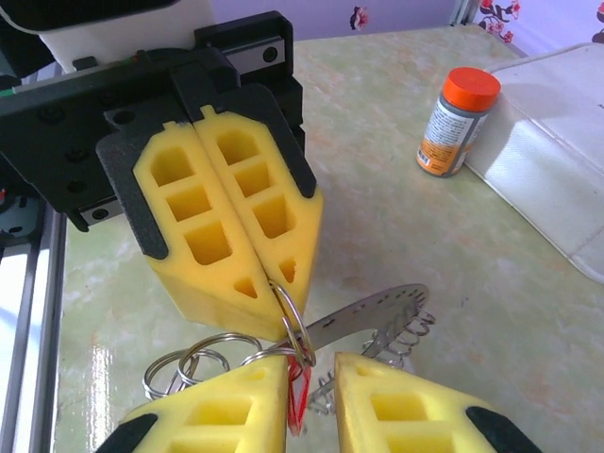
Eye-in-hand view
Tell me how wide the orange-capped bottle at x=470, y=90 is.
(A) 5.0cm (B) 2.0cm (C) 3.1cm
(A)

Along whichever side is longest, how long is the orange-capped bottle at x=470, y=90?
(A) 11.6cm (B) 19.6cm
(A)

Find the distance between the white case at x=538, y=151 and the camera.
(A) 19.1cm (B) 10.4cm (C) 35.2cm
(C)

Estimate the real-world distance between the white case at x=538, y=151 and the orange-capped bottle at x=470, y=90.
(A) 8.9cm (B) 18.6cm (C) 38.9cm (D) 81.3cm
(A)

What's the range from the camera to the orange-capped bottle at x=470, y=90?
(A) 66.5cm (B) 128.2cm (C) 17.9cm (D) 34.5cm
(D)

